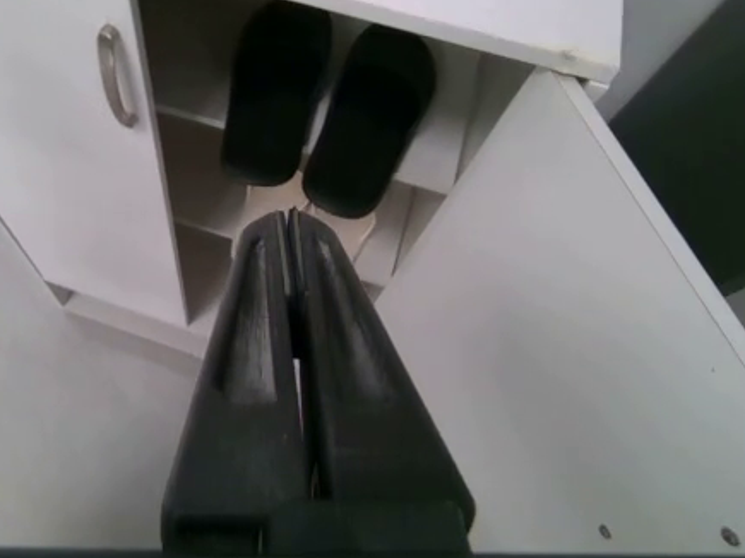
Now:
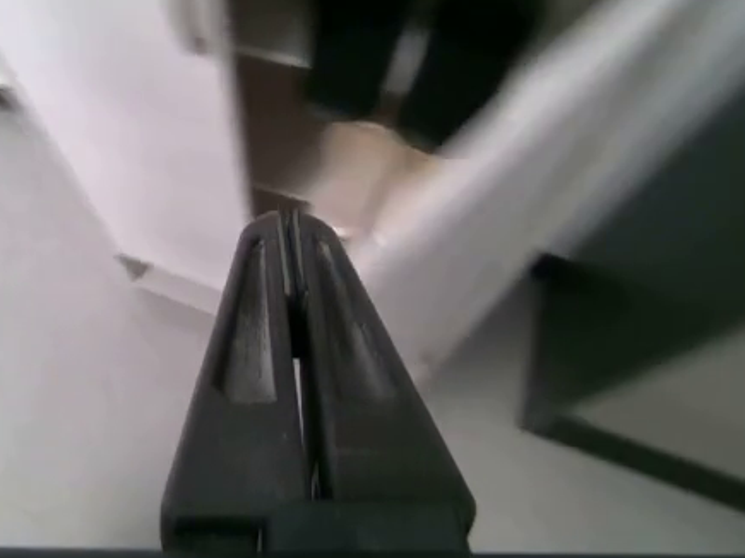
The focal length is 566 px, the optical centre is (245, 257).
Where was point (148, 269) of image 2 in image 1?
[74, 295]
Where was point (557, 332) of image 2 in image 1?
hidden
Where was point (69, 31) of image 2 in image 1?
[0, 95]
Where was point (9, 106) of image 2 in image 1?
out of view
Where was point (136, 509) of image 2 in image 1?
[69, 530]
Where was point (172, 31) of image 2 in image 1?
[103, 105]
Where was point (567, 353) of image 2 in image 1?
hidden
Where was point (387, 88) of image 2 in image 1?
[301, 152]
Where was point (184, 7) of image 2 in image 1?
[114, 90]
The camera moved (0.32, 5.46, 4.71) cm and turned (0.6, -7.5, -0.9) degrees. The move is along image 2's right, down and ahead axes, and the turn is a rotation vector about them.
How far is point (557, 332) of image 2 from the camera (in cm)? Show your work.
In image 1: hidden, so can't triangulate
Estimated depth ≈ 89.7 cm
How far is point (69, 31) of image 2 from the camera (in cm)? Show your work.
In image 1: (0, 95)
Lens distortion: small
With the camera's turn undone = (0, 95) rotated by (-0.6, 7.5, 0.9) degrees = (87, 106)
Shift in y = 106 - 31 = 75 px
Pixels from centre = 106 - 257 = -151 px
Depth = (focal length × move down - pixels from centre × move ahead) / shift = (566 × 5.46 - (-151) × 4.71) / 75 = (3090.36 - (-711.21)) / 75 = 3801.57 / 75 = 50.7 cm
